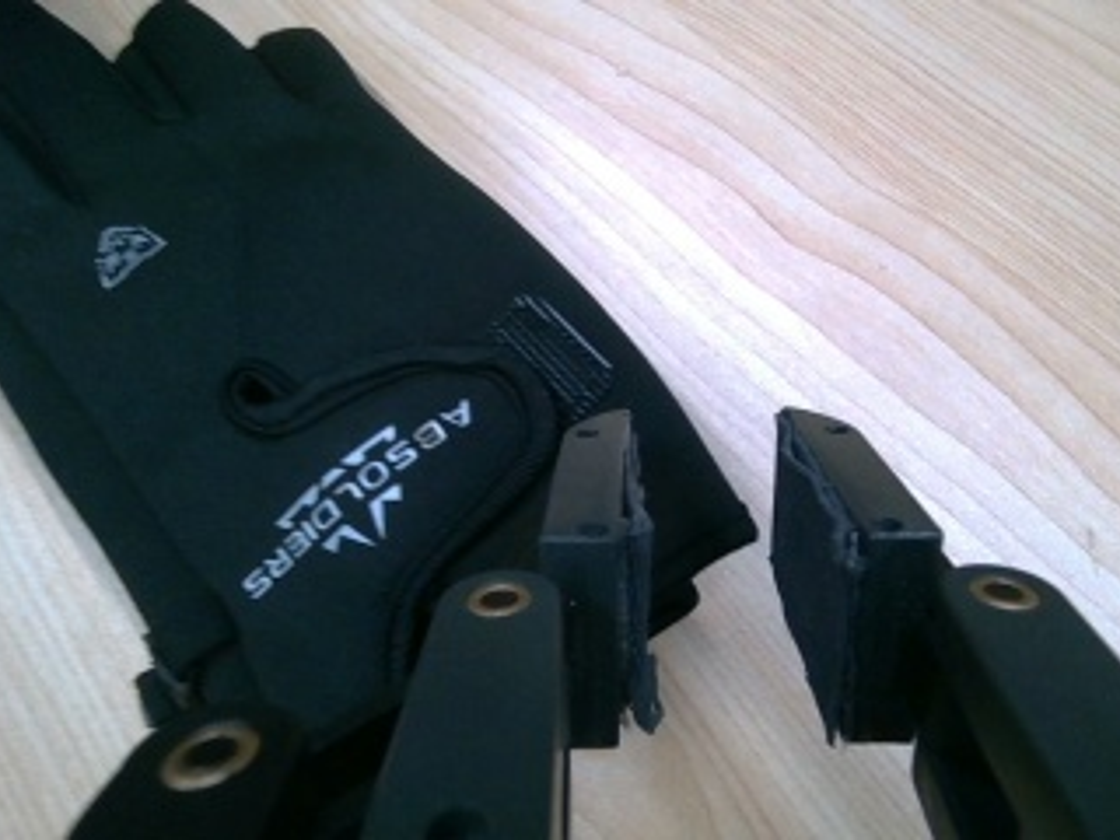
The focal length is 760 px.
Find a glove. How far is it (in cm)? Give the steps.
Pixel: (299, 355)
Endpoints: (43, 452), (507, 215)
Span in the image = √((507 - 43)² + (452 - 215)²) = 521 px
Real span ≈ 10.2 cm
Depth = focal length × real span / span in the image = 760 × 10.2 / 521 = 14.9 cm
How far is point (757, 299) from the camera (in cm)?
18.2
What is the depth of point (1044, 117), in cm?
20.7
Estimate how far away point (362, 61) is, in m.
0.211
